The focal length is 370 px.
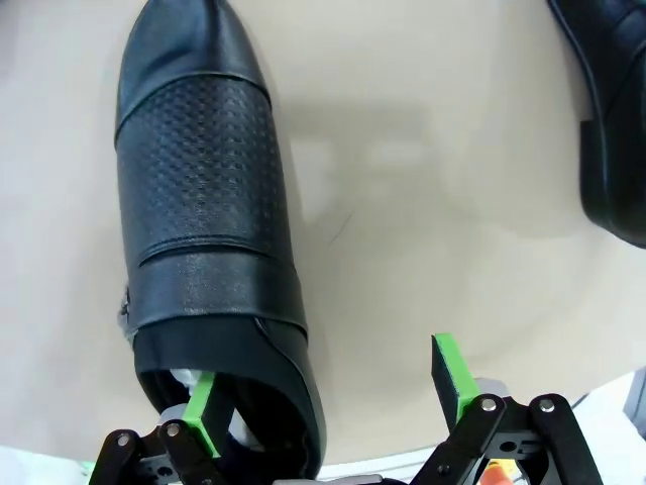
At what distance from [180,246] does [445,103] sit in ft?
0.525

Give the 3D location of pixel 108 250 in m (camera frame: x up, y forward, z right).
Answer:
(-0.001, 0.201, -0.134)

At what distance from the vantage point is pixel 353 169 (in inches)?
7.81

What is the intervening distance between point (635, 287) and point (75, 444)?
51.6 centimetres

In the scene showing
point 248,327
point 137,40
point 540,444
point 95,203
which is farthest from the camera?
point 95,203

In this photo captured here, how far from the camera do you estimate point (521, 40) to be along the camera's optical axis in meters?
0.181

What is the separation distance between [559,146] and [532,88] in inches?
1.67

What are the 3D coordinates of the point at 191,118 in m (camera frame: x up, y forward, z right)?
(0.054, 0.139, -0.055)

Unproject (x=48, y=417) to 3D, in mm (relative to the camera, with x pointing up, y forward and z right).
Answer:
(-150, 234, -245)

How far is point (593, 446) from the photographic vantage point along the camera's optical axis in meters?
0.338

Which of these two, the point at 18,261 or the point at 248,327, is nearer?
the point at 248,327

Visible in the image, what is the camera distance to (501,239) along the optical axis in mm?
214

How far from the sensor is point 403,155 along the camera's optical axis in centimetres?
19.8

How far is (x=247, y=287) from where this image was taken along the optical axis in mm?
130

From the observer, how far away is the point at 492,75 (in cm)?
18.7

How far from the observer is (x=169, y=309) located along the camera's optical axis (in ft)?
0.396

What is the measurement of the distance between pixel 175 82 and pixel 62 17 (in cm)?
13.0

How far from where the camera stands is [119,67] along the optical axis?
17.2cm

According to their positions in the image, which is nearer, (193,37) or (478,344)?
(193,37)

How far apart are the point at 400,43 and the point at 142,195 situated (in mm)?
155

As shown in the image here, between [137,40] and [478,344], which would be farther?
[478,344]

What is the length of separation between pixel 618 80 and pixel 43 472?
0.768m

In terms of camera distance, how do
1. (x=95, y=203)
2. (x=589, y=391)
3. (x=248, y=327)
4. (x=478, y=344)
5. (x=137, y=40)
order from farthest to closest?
(x=589, y=391) > (x=478, y=344) > (x=95, y=203) > (x=137, y=40) > (x=248, y=327)
